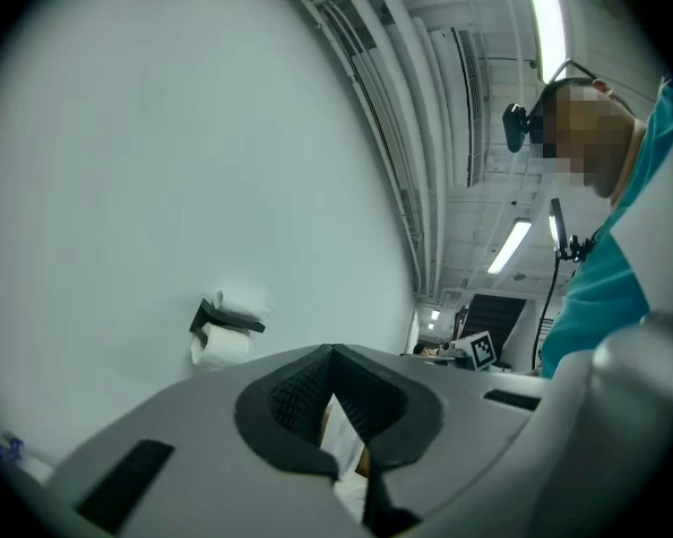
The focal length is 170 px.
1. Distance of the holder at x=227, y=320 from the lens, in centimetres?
~36.1 centimetres.
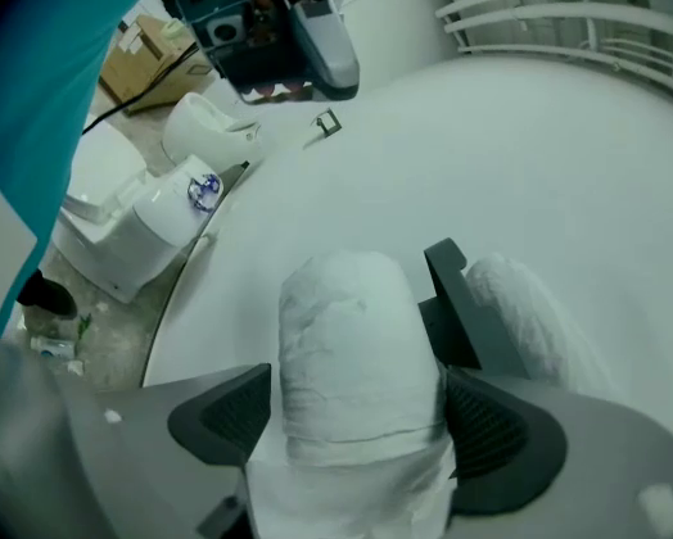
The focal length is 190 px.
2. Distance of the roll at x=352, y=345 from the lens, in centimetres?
~7.2 centimetres.
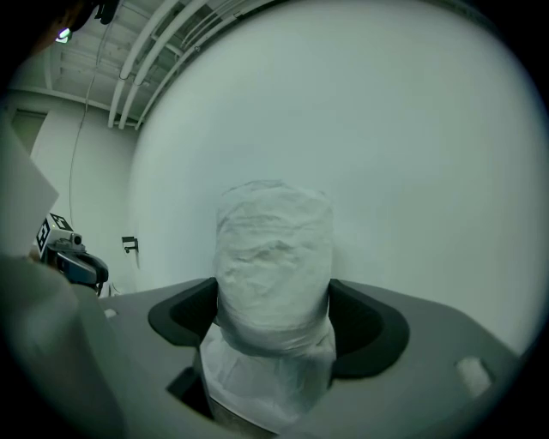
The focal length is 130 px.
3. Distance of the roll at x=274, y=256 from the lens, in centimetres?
~6.7 centimetres.
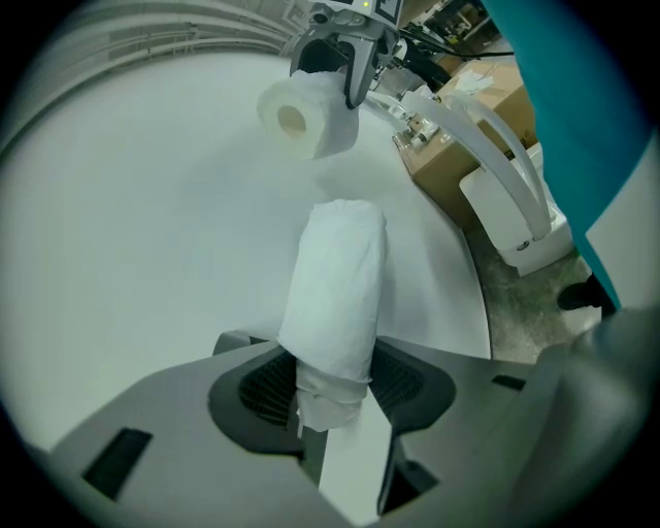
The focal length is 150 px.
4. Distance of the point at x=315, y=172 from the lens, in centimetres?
~30.3 centimetres.
